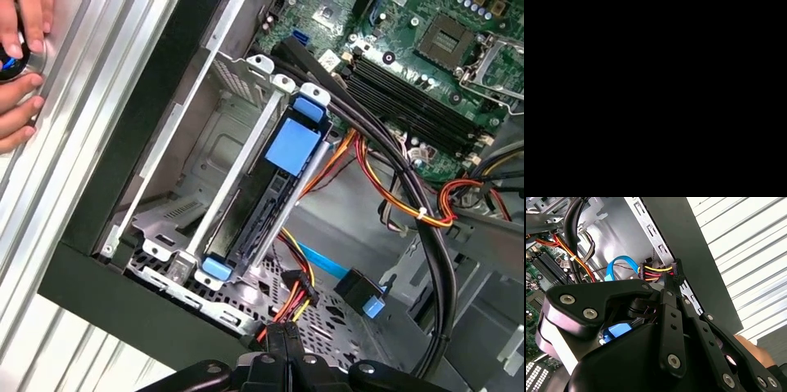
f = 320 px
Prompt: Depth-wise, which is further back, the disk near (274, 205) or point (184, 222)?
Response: point (184, 222)

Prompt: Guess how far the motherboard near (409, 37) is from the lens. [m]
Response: 0.299 m

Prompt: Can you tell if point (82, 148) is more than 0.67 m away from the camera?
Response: no

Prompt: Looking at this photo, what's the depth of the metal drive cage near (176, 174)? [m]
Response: 0.310 m

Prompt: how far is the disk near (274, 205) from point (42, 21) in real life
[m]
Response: 0.306 m

